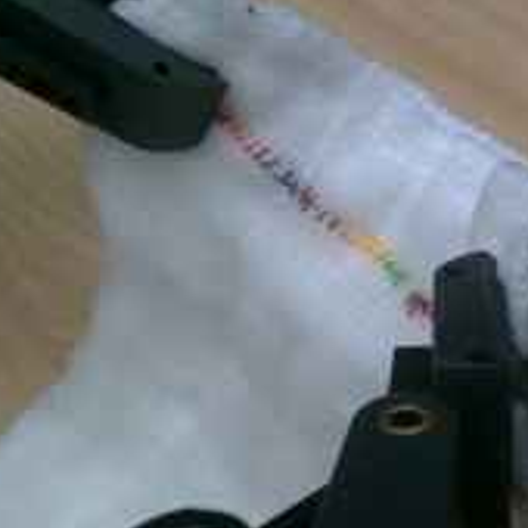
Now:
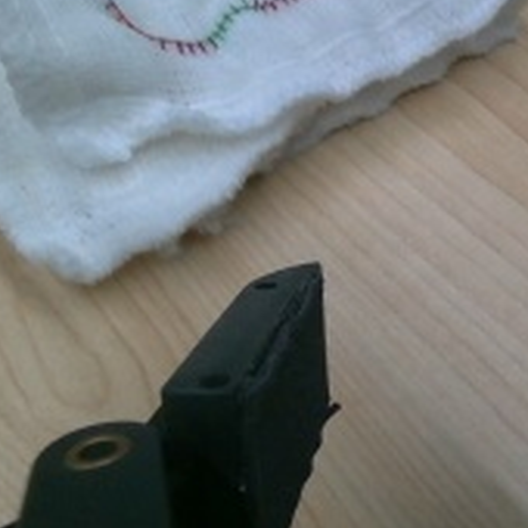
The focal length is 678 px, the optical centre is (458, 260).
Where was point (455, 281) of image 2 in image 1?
out of view
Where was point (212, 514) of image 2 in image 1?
on the gripper
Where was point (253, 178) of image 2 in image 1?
out of view
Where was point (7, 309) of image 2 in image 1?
out of view
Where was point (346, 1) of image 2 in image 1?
out of view
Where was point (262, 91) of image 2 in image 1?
out of view
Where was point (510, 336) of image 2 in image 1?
out of view
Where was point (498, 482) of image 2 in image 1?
out of view
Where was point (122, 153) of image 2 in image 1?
out of view
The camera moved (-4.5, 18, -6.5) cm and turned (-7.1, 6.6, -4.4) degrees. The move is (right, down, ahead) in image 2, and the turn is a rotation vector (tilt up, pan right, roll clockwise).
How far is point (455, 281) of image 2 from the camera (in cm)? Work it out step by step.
In image 1: out of view, so can't triangulate
Depth by eye ≈ 15.9 cm
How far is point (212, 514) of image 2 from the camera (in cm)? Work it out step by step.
In image 1: it moves with the camera, so can't triangulate
Depth by eye ≈ 6.6 cm
